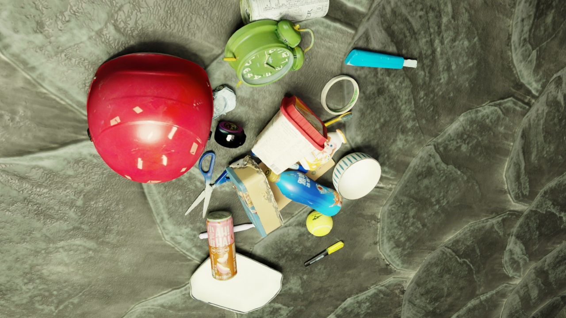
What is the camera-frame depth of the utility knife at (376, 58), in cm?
86.2
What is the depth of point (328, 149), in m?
0.848
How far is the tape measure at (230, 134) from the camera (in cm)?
78.7
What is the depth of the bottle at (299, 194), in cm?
91.7
